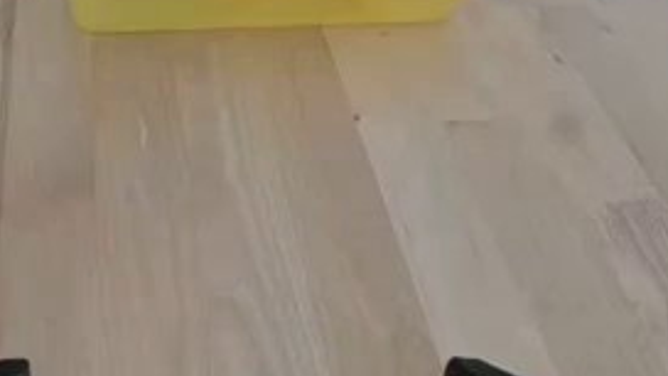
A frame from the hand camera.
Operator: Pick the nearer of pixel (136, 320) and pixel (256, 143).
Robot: Pixel (136, 320).
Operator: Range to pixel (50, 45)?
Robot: 0.453 m.
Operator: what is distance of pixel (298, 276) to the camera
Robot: 0.362 m.
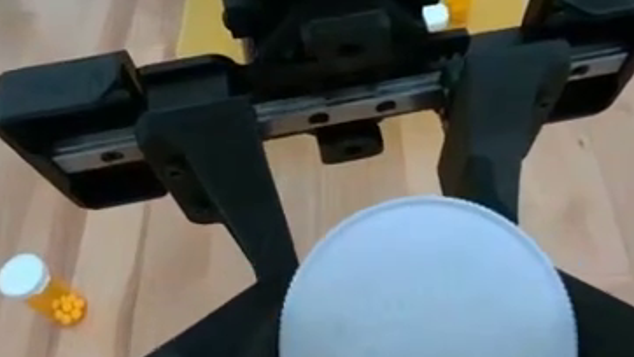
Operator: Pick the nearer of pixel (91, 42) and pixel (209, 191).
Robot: Pixel (209, 191).
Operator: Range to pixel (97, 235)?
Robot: 0.414 m.
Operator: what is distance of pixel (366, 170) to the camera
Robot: 0.417 m.
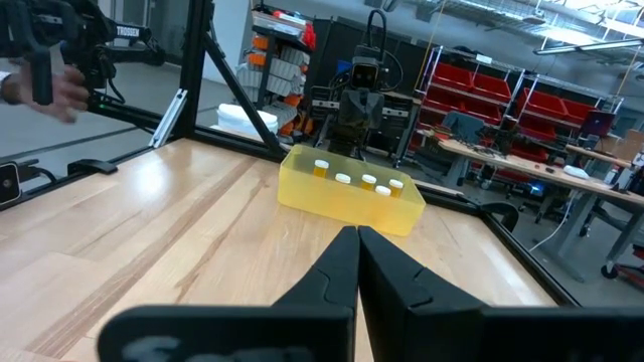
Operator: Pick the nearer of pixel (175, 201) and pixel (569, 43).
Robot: Pixel (175, 201).
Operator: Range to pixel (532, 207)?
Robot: 3.675 m.
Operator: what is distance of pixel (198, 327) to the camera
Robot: 0.035 m.
